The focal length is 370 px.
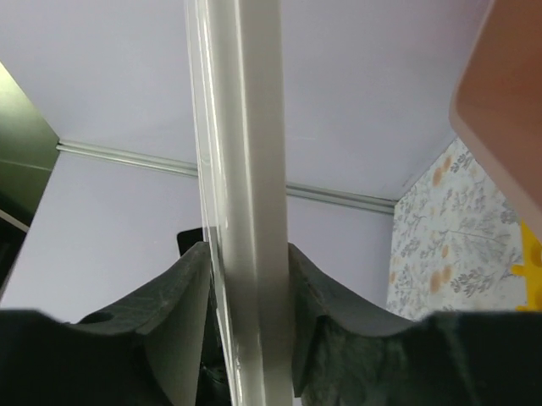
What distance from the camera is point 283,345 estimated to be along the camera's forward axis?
12.1 cm

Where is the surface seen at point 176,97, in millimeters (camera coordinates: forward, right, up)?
(738, -193, 215)

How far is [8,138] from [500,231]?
1.903 meters

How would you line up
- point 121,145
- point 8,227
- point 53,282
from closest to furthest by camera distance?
point 53,282 < point 121,145 < point 8,227

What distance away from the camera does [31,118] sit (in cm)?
145.7

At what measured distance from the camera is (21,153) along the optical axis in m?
1.696

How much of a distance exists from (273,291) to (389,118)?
0.627 m

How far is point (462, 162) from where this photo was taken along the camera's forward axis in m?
0.607

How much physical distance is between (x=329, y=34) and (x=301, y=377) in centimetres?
52.8

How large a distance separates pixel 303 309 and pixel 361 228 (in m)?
0.895

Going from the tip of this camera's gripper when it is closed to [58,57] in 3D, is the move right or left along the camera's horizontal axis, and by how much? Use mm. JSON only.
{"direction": "left", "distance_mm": 407}

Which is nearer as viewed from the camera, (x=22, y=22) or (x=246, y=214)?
(x=246, y=214)

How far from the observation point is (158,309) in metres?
0.077

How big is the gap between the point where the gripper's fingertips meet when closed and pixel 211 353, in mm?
152

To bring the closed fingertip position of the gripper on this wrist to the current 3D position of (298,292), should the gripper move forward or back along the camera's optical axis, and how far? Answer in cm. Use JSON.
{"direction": "back", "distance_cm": 4.5}

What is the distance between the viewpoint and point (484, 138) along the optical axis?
0.837 ft

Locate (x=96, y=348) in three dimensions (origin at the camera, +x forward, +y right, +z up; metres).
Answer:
(0.044, -0.022, -0.018)

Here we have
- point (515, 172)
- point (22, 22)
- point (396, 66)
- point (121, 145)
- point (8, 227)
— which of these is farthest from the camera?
point (8, 227)

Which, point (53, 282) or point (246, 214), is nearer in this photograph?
point (246, 214)

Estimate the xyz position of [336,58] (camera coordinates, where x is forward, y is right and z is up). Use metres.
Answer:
(0.572, 0.100, 0.222)

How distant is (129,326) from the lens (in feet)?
0.208

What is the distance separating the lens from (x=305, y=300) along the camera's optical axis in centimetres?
9.3

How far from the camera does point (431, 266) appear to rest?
646 mm

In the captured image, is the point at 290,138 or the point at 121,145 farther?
the point at 121,145

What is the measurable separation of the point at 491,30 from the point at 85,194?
0.973 metres

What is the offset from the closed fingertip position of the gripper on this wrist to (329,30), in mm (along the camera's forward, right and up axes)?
(379, 94, 267)

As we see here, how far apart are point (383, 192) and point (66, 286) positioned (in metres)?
0.821
